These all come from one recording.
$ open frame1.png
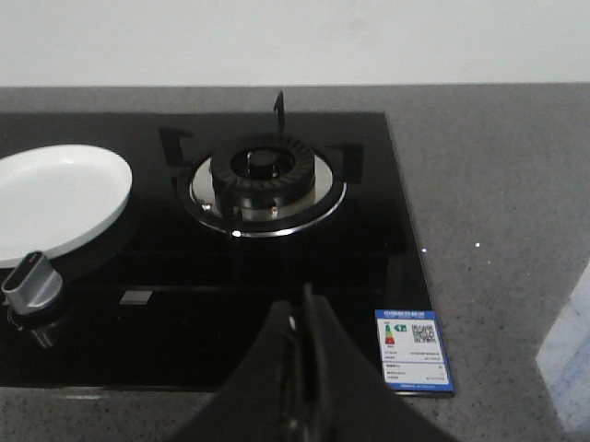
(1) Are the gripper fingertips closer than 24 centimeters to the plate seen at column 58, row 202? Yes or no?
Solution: no
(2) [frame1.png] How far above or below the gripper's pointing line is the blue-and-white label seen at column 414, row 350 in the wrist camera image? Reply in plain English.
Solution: Measured in the wrist cam image, the blue-and-white label seen at column 414, row 350's vertical distance from the end effector's aim line is 14 centimeters down.
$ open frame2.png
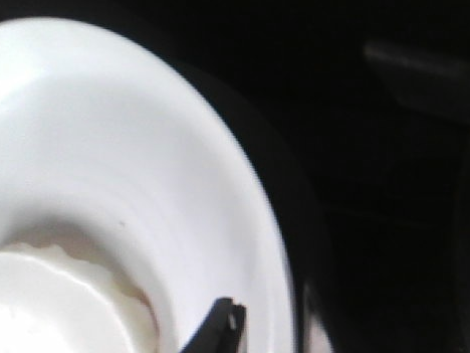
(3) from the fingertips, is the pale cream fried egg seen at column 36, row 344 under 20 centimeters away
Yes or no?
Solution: yes
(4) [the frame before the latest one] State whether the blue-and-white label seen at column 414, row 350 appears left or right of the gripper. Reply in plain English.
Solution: The side of the gripper that the blue-and-white label seen at column 414, row 350 is on is the right.
